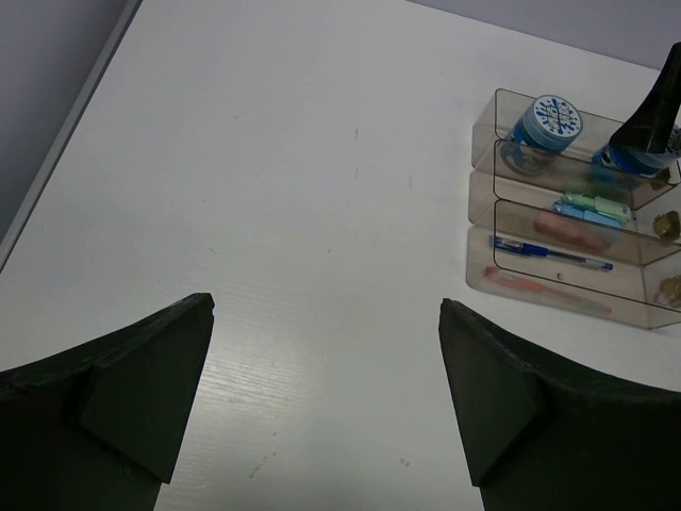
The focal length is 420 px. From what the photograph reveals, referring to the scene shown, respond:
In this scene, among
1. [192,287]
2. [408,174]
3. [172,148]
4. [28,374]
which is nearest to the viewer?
[28,374]

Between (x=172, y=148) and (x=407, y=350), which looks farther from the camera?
(x=172, y=148)

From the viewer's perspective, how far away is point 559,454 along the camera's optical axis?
0.07 m

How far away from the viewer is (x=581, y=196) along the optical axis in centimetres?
51.0

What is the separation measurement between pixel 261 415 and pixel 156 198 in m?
0.24

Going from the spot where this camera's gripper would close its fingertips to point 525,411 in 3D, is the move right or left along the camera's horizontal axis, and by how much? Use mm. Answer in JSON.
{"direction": "right", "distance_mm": 41}

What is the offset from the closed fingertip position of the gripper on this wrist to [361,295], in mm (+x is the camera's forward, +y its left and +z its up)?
(272, -27, -20)

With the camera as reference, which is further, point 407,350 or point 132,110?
point 132,110

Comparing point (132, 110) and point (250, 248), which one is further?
point (132, 110)

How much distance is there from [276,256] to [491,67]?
0.42m

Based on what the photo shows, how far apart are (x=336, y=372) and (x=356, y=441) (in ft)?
0.20

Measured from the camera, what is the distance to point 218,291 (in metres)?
0.40

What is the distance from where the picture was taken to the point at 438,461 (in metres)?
0.38

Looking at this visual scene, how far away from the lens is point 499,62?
1.935 ft

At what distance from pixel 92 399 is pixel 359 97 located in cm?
50.2

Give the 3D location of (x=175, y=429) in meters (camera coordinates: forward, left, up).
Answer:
(0.118, 0.047, -0.048)

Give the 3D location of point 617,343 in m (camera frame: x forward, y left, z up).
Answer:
(0.453, -0.303, -0.092)

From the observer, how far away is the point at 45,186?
413 millimetres

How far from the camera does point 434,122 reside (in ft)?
1.72

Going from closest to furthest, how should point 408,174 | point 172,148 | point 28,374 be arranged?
point 28,374
point 172,148
point 408,174

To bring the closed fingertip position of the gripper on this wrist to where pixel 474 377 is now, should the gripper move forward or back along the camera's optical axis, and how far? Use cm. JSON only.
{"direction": "back", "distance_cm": 4.1}

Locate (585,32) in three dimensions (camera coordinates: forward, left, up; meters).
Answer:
(0.610, -0.362, 0.335)

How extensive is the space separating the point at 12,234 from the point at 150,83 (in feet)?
0.71

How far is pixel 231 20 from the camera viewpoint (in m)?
0.53

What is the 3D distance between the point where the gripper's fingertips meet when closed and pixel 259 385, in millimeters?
252

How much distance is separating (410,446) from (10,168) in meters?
0.49

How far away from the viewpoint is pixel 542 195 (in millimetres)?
511
